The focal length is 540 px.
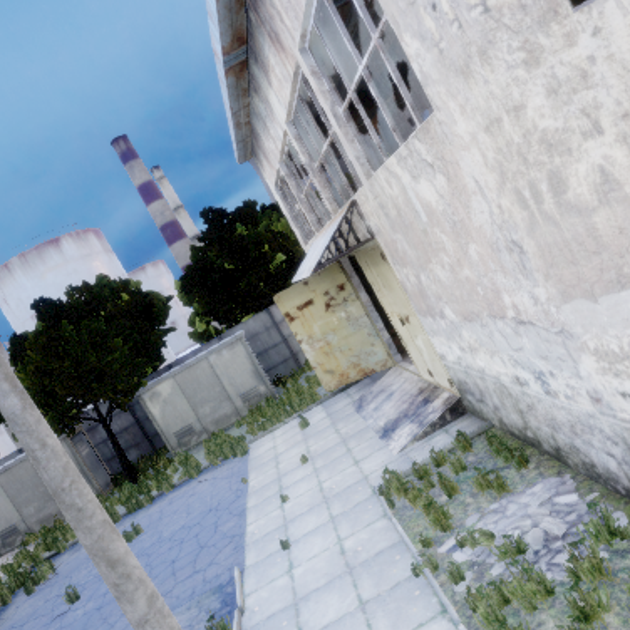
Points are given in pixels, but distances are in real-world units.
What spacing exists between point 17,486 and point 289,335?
14.4 metres

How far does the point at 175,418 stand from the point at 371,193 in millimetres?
16931

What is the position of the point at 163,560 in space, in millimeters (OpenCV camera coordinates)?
(-3784, 6126, 12931)

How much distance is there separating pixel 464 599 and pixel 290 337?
22.2 m

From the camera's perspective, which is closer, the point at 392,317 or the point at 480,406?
the point at 480,406

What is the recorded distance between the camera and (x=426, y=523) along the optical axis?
8.64 metres

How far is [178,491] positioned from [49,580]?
467cm

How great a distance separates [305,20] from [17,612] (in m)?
16.9

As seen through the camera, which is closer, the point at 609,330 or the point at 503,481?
the point at 609,330

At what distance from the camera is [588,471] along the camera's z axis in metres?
7.55

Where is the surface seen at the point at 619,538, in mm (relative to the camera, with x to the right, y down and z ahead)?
(3566, 2647, 6321)

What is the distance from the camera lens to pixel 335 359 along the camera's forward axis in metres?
18.2

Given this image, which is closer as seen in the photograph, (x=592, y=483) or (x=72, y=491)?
(x=72, y=491)

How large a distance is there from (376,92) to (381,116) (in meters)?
12.7

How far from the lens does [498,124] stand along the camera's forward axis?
532cm

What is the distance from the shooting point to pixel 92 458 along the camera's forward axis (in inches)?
972

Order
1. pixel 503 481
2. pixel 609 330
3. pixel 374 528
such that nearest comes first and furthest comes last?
1. pixel 609 330
2. pixel 503 481
3. pixel 374 528

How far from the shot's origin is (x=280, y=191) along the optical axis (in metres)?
22.1

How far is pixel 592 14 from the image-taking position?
5177mm

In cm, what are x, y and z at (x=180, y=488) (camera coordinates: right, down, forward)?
(-479, 616, 1851)

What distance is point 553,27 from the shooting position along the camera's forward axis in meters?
5.14

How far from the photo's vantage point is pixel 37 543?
20.2 metres

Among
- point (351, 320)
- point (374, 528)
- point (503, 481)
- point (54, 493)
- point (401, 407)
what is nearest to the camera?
point (54, 493)
